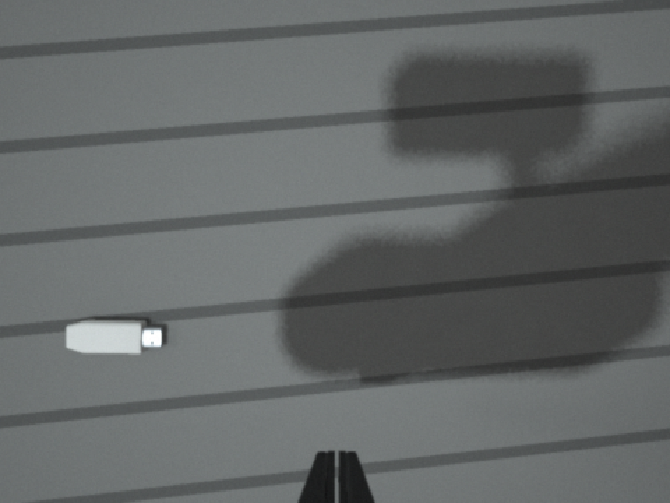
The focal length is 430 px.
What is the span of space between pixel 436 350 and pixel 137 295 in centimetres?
12.1

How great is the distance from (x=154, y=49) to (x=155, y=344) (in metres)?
0.11

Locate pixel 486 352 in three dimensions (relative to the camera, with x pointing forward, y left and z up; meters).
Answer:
(0.175, -0.062, -0.041)

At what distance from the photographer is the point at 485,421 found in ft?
0.58

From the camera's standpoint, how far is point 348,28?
17.0 centimetres

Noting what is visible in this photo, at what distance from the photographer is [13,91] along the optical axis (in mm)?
169

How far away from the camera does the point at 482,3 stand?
170mm

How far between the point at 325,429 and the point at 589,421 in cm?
10.9

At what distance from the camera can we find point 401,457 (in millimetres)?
176

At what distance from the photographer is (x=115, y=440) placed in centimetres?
17.5

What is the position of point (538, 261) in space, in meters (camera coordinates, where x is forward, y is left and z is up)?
(0.174, -0.083, -0.004)

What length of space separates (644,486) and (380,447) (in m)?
0.11

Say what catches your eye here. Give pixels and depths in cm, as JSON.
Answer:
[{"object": "plug", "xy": [113, 337], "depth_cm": 16.7}]

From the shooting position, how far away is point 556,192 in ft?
0.57

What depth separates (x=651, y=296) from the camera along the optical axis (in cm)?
17.5
